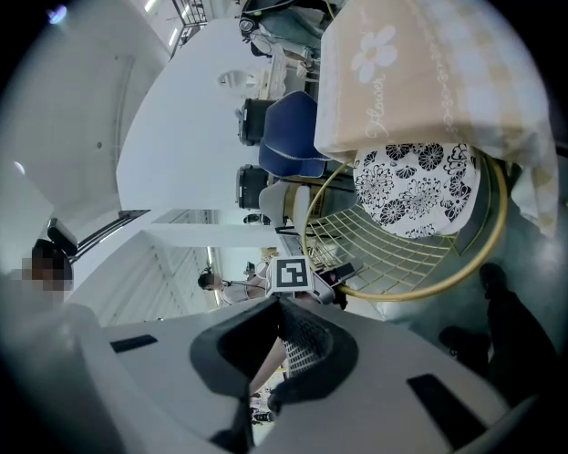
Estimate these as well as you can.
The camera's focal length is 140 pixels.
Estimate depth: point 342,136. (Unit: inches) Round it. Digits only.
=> 13
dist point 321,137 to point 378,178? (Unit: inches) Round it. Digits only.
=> 9
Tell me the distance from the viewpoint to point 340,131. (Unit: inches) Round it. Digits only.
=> 13
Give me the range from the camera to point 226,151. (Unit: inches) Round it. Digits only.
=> 79
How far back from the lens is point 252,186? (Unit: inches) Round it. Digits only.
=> 67
